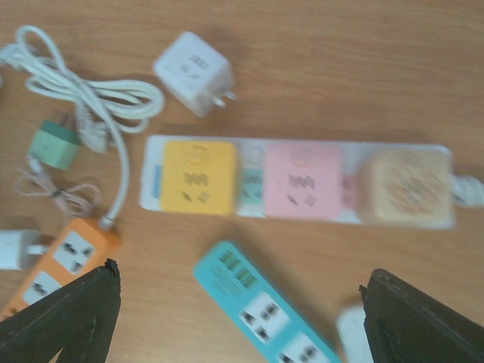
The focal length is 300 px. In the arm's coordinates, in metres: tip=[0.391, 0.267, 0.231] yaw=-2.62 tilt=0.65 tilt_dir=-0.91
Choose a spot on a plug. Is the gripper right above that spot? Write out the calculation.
Plug: at (192, 69)
Spot straight below the gripper: (265, 251)
Error right in the picture ≈ -0.066 m
Error up in the picture ≈ 0.175 m
Picture right, in the arm's axes = (cos(yaw), sin(yaw)) = (cos(-2.62), sin(-2.62)) = (-0.867, -0.498)
Picture up, in the arm's axes = (-sin(yaw), cos(yaw)) = (0.498, -0.867)
Move = error right * picture right + error up * picture up = -0.066 * (-0.867, -0.498) + 0.175 * (0.498, -0.867) = (0.144, -0.119) m
Target = tip + move = (0.391, 0.267) + (0.144, -0.119) = (0.535, 0.148) m
Distance to move = sqrt(0.144^2 + (-0.119)^2) = 0.187 m
Lined up (within 0.02 m)? 0.187 >= 0.02, so no
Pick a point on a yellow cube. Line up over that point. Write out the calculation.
Yellow cube: at (199, 179)
Spot straight below the gripper: (265, 251)
Error right in the picture ≈ -0.048 m
Error up in the picture ≈ 0.060 m
Picture right, in the arm's axes = (cos(yaw), sin(yaw)) = (cos(-2.62), sin(-2.62)) = (-0.867, -0.498)
Picture up, in the arm's axes = (-sin(yaw), cos(yaw)) = (0.498, -0.867)
Move = error right * picture right + error up * picture up = -0.048 * (-0.867, -0.498) + 0.060 * (0.498, -0.867) = (0.071, -0.028) m
Target = tip + move = (0.391, 0.267) + (0.071, -0.028) = (0.462, 0.239) m
Distance to move = sqrt(0.071^2 + (-0.028)^2) = 0.076 m
Lined up already (within 0.02 m)? 0.076 >= 0.02, so no
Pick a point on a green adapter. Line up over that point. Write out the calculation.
Green adapter: at (56, 144)
Spot straight below the gripper: (265, 251)
Error right in the picture ≈ -0.226 m
Error up in the picture ≈ 0.115 m
Picture right, in the arm's axes = (cos(yaw), sin(yaw)) = (cos(-2.62), sin(-2.62)) = (-0.867, -0.498)
Picture up, in the arm's axes = (-sin(yaw), cos(yaw)) = (0.498, -0.867)
Move = error right * picture right + error up * picture up = -0.226 * (-0.867, -0.498) + 0.115 * (0.498, -0.867) = (0.253, 0.013) m
Target = tip + move = (0.391, 0.267) + (0.253, 0.013) = (0.644, 0.280) m
Distance to move = sqrt(0.253^2 + 0.013^2) = 0.253 m
Lined up already (within 0.02 m)? 0.253 >= 0.02, so no
